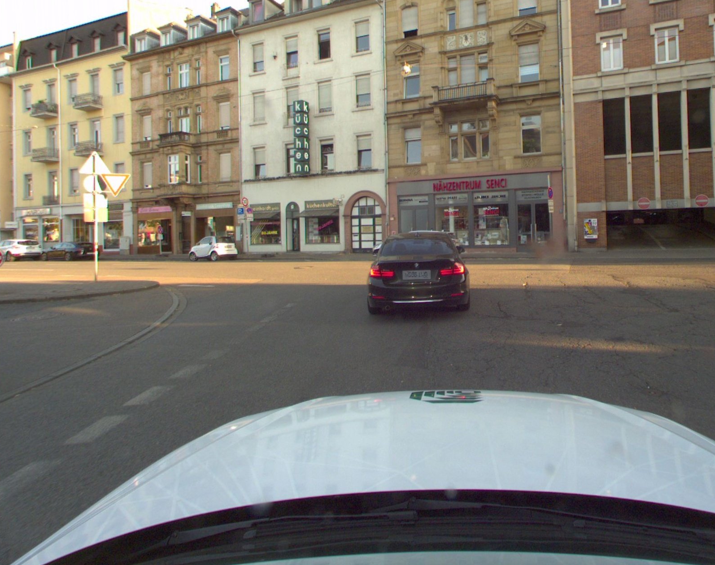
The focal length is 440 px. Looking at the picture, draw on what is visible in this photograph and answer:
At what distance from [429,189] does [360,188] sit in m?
4.76

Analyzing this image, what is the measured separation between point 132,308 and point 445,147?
18939 millimetres

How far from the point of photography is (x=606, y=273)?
11.3 meters

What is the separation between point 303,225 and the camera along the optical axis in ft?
99.8

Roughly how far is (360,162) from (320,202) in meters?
3.76

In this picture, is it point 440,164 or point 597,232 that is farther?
point 440,164

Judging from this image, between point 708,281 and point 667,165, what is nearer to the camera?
point 708,281

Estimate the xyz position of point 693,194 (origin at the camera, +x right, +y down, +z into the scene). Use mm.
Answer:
(16526, -4131, 18518)

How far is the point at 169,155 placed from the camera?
115 feet

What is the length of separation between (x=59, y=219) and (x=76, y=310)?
128 ft

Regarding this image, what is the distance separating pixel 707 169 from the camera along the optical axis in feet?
59.1

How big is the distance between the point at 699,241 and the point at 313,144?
24166 mm

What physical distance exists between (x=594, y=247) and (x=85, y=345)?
21.4 m

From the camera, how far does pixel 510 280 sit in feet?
35.4

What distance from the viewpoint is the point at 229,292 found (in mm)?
12702

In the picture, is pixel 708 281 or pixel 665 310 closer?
pixel 665 310

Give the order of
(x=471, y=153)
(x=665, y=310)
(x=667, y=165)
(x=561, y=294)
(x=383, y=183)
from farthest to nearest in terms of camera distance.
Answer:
1. (x=471, y=153)
2. (x=383, y=183)
3. (x=667, y=165)
4. (x=561, y=294)
5. (x=665, y=310)

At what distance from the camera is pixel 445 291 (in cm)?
672

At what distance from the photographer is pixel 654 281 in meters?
9.36

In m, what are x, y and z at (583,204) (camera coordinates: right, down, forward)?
(12.00, -3.96, 21.08)

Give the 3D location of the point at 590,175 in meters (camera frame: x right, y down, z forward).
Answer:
(12.26, -5.49, 20.70)

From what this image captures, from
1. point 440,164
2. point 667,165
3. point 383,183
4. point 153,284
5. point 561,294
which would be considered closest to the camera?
point 561,294

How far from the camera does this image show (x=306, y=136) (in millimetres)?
28594
